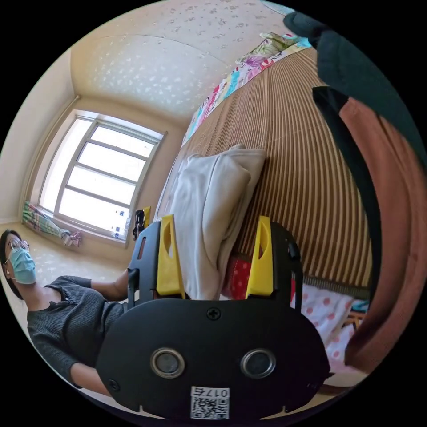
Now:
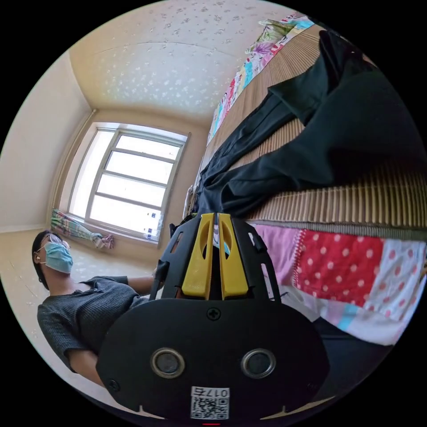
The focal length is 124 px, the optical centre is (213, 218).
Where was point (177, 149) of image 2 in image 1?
[151, 146]
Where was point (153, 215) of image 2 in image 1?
[121, 213]
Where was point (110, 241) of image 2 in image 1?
[78, 239]
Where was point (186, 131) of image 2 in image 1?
[163, 129]
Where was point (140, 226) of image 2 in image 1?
[108, 224]
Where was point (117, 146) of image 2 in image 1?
[92, 137]
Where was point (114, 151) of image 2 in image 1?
[88, 143]
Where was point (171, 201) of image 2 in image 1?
[140, 200]
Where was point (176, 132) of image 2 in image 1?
[153, 129]
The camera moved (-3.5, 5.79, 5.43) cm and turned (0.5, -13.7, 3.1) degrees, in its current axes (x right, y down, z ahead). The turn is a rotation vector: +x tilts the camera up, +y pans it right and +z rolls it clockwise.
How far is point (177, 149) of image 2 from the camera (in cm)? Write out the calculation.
In image 1: (151, 146)
Lens distortion: too large to triangulate
Estimated depth ≈ 214.3 cm
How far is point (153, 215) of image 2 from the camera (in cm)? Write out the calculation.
In image 1: (121, 213)
Lens distortion: too large to triangulate
Estimated depth ≈ 197.7 cm
